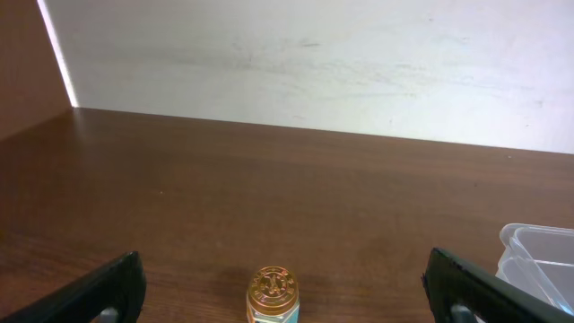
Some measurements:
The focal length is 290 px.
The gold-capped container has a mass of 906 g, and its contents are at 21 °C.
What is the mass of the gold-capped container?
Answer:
The gold-capped container has a mass of 906 g.
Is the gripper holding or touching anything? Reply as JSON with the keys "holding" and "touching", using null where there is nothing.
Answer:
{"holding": null, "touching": null}
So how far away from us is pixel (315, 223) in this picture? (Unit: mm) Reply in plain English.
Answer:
It's 369 mm away.
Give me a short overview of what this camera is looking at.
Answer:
The camera looks across a dark brown wooden surface with a pale, slightly marked wall or panel behind it. A small container with a gold-coloured cap stands near the bottom centre, and part of a clear or whitish plastic container shows at the right edge. Two dark gripper fingers reach in from the lower left and lower right.
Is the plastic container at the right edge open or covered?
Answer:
It is open at the top.
